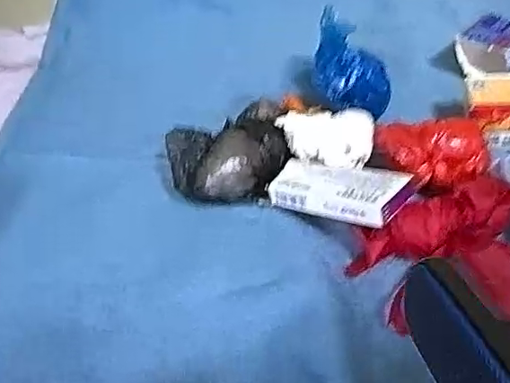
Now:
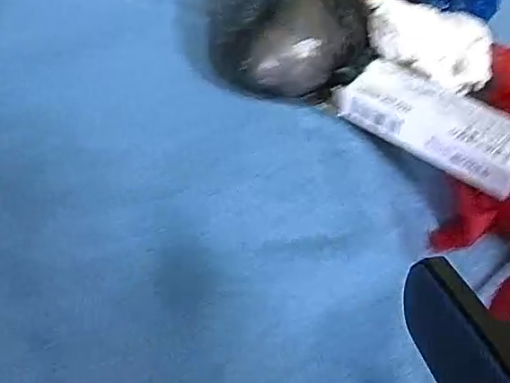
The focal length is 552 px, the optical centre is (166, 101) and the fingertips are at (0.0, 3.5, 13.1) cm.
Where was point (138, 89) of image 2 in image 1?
[133, 216]
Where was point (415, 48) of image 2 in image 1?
[316, 144]
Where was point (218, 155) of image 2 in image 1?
[188, 246]
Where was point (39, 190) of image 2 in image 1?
[70, 287]
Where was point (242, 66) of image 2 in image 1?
[196, 187]
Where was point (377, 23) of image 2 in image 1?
[288, 135]
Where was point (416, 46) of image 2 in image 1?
[316, 143]
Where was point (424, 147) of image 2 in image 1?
[323, 209]
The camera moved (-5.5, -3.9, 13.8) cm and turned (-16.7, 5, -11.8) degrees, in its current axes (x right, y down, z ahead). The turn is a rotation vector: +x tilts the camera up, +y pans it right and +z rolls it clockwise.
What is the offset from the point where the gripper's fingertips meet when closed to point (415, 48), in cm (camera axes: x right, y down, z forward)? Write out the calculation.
Same point in image 1: (316, 144)
Lens distortion: too large to triangulate
Estimated depth: about 27.7 cm
Right of the camera: about 13.5 cm
Down from the camera: about -2.9 cm
From the fingertips = (right, down, depth) - fingertips = (13.5, -2.9, 27.7) - (0.0, 3.5, 13.1) = (13.5, -6.4, 14.6) cm
Would the fingertips close on that exact spot? no
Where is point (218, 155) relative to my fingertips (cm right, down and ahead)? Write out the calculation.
Same point in image 1: (188, 246)
Lens distortion: small
Without the rotation = (188, 246) rotated by (16.7, -5, 11.8) degrees = (127, 79)
Shift in x = 127 - 218 = -91 px
Pixels from centre = 127 - 166 = -39 px
Depth = (focal length * move right - pixels from centre * move ahead) / shift = (552 * (-5.5) - (-39) * 13.8) / (-91) = (-3036 - (-538.2)) / (-91) = -2497.8 / (-91) = 27.4 cm
Right of the camera = (x - centre x) * depth / focal length = (218 - 166) * 27.4 / 552 = 2.6 cm
Down from the camera = (y - centre y) * depth / focal length = (155 - 101) * 27.4 / 552 = 2.7 cm
From the fingertips = (right, down, depth) - fingertips = (2.6, 2.7, 27.4) - (0.0, 3.5, 13.1) = (2.6, -0.8, 14.3) cm
Would the fingertips close on that exact spot? no
